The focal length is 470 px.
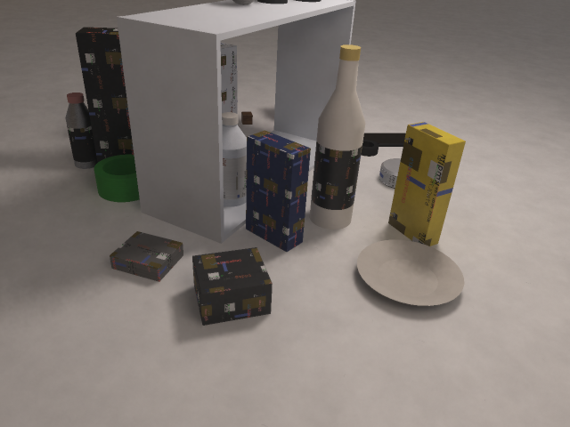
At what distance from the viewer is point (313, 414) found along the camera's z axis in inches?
20.06

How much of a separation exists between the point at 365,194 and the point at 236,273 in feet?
1.340

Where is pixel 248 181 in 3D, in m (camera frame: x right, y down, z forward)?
(-0.058, -0.051, 0.759)

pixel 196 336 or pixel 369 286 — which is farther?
pixel 369 286

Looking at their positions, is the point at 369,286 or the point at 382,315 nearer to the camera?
the point at 382,315

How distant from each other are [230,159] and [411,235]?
1.101 feet

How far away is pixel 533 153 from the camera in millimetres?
1167

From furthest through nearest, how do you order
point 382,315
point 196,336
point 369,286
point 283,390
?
point 369,286
point 382,315
point 196,336
point 283,390

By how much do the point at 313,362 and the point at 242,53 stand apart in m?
1.581

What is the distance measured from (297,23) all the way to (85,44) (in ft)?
1.462

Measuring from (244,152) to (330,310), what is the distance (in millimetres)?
320

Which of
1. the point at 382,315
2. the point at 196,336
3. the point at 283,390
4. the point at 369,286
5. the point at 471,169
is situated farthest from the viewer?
the point at 471,169

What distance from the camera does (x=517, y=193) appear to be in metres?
0.979

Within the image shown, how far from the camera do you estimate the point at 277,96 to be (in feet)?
3.746

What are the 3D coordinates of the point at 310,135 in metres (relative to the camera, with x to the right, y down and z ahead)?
(0.062, -0.189, 1.144)

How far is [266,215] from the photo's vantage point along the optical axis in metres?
0.760

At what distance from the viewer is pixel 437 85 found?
5.400 ft

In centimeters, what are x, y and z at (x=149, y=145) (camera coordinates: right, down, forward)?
(-21.8, -10.9, 75.4)

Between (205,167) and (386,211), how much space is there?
0.363m

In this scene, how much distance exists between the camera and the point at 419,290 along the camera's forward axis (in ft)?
2.265

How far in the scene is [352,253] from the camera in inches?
30.25

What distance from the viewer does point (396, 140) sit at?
3.837 ft
